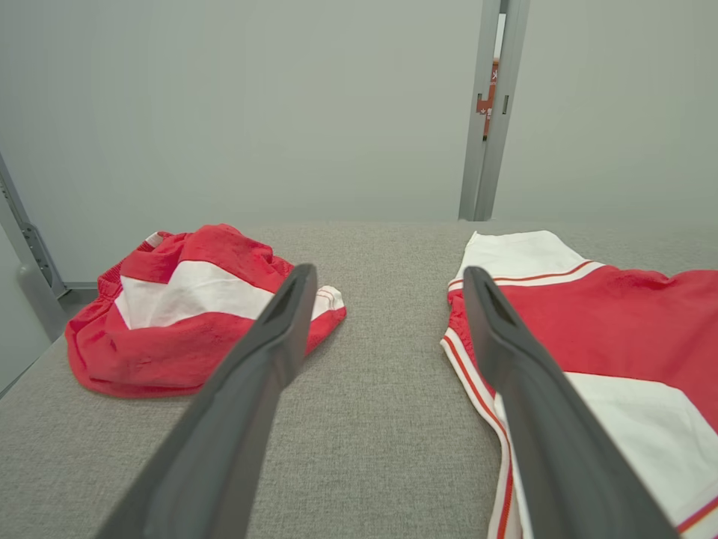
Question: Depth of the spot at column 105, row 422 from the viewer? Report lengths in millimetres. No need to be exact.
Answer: ~243 mm

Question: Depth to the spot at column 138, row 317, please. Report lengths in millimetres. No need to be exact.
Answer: ~258 mm

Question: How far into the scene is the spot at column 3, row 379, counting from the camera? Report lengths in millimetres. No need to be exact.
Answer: ~614 mm

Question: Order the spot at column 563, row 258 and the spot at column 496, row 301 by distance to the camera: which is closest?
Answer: the spot at column 496, row 301

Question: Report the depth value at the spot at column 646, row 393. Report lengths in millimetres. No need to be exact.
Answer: ~210 mm

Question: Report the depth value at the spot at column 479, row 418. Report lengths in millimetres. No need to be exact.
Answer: ~229 mm

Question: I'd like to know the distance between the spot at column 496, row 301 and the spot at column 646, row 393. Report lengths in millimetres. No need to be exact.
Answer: ~200 mm

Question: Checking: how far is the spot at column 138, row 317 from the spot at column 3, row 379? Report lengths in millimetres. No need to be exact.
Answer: ~586 mm

